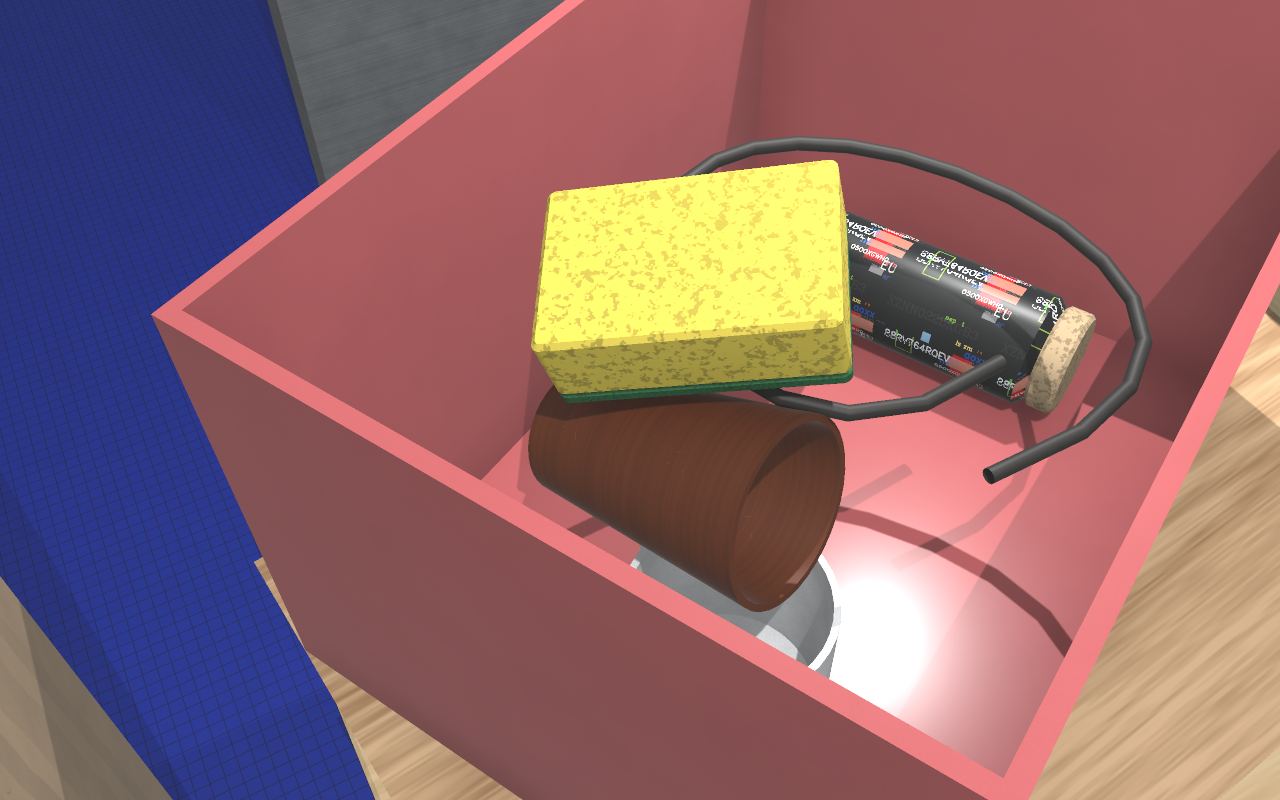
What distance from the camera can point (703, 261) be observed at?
0.422 m

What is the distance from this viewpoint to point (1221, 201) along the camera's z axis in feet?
1.912

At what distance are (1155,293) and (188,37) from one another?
2186 millimetres

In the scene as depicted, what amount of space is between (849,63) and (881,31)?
0.097 ft

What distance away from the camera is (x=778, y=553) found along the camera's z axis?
0.477 m

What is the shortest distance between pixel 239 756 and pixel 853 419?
115.3 centimetres

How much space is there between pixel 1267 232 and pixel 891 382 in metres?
0.195

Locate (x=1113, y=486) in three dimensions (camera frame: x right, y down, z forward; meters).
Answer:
(0.239, 0.044, 0.608)

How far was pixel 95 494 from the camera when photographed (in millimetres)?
1633

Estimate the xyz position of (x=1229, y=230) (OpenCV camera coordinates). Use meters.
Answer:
(0.289, -0.083, 0.590)

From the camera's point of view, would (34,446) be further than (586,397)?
Yes

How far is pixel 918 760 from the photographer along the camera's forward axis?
289 millimetres

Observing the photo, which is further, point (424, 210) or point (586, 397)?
point (424, 210)

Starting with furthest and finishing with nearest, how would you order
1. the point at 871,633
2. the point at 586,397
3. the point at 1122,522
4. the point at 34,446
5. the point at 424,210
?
the point at 34,446
the point at 1122,522
the point at 871,633
the point at 424,210
the point at 586,397

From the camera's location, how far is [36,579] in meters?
1.546

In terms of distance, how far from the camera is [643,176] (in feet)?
2.058

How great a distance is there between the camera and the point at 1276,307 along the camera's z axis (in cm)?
67.9

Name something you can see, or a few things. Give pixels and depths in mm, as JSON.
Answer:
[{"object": "sponge", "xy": [696, 285], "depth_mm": 417}, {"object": "cup", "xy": [701, 483], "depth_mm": 426}]
